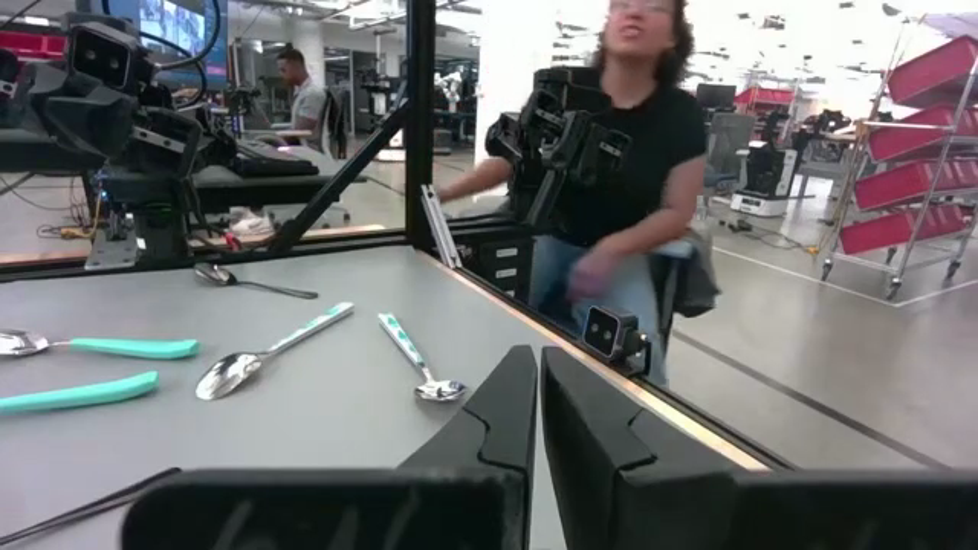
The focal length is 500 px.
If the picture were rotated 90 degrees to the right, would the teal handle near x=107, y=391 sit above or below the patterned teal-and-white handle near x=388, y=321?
Above.
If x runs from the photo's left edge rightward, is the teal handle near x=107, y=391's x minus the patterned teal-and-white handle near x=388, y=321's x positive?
No.
